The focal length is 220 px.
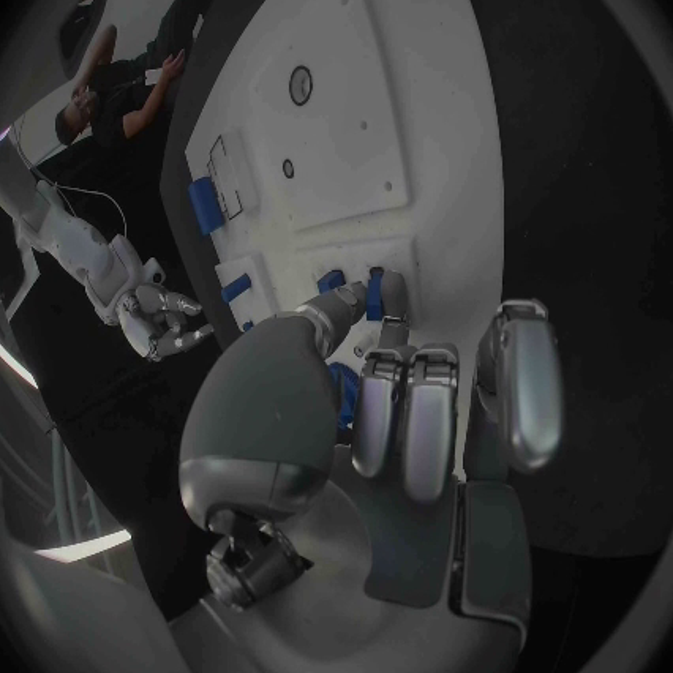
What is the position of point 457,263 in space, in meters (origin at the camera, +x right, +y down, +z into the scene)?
(0.070, -0.034, 0.109)

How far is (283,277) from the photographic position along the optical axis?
228mm

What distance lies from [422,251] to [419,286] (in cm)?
1.9

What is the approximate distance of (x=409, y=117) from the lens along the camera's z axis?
0.280 feet

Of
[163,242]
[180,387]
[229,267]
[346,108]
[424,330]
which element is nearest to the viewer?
[346,108]

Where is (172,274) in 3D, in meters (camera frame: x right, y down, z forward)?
(-0.536, -0.157, 0.571)

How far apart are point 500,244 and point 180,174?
51.1cm

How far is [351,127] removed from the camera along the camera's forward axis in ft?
0.326

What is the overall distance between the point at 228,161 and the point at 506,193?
0.226 metres

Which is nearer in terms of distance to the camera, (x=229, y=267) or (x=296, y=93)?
(x=296, y=93)

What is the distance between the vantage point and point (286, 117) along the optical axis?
12.0 centimetres

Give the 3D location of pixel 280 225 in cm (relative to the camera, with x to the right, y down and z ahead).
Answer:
(-5.4, -8.5, 19.0)

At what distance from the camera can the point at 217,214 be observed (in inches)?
9.52

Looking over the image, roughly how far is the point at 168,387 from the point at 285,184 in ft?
2.595

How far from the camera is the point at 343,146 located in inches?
4.26

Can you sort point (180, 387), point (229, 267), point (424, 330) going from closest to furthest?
point (424, 330) → point (229, 267) → point (180, 387)

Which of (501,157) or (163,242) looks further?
(163,242)

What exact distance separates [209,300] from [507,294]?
60.7 centimetres

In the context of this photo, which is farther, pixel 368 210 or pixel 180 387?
pixel 180 387

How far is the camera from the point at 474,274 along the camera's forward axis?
0.105m

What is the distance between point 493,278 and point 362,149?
95 mm

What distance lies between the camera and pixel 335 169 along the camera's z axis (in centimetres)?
12.0

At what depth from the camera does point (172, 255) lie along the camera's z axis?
54.6 cm
